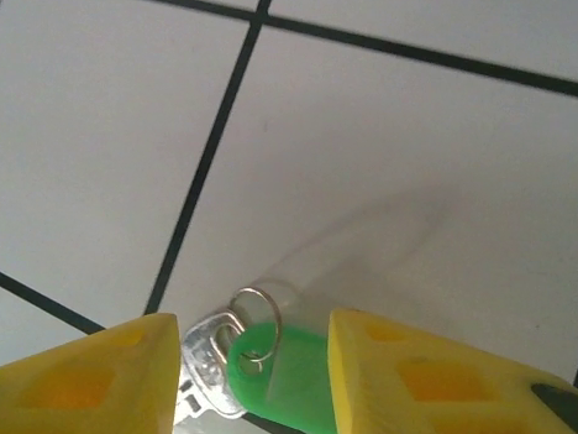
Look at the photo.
- tool tip to the keys located at (205, 365), distance please
Use meters. Leave out the unit.
= 0.042
- How much reach is still needed along the approach axis to get level with the green tag located at (287, 387) (meters)? Leave out the unit.
= 0.013
- image from the wrist: is it up or down to get on the green tag located at (287, 387)
= down
- The gripper needs to line up with the green tag located at (287, 387); what side-to-side move does that take (meters)?
= right 0.009
